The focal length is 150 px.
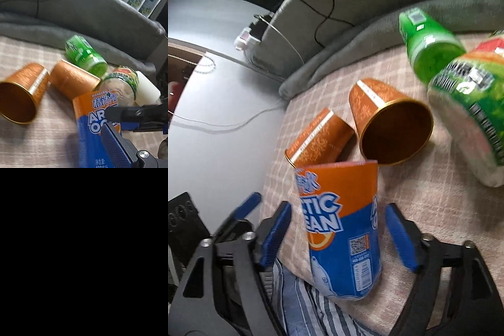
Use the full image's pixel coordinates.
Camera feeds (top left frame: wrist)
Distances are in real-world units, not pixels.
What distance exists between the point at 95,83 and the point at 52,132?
0.348 ft

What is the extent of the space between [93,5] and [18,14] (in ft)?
0.692

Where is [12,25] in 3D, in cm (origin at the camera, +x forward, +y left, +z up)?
(31.4, 17.1, 14.7)

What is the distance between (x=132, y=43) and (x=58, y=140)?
0.449m

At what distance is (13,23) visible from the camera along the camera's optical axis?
32.1 cm

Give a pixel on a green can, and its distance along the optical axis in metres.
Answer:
[84, 54], 0.342 metres

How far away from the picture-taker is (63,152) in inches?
8.08

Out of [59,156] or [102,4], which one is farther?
[102,4]

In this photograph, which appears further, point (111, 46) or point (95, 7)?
point (111, 46)

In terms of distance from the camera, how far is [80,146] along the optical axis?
0.182 meters

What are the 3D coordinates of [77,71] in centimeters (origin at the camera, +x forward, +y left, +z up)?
(26.0, 1.2, 2.1)

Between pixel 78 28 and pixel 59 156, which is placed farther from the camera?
pixel 78 28

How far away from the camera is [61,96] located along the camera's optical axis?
28.5 centimetres

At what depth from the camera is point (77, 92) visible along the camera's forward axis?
246 millimetres

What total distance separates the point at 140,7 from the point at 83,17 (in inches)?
13.42

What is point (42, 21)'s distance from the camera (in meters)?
0.363

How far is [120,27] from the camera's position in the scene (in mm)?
459

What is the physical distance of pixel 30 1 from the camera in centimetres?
31.6
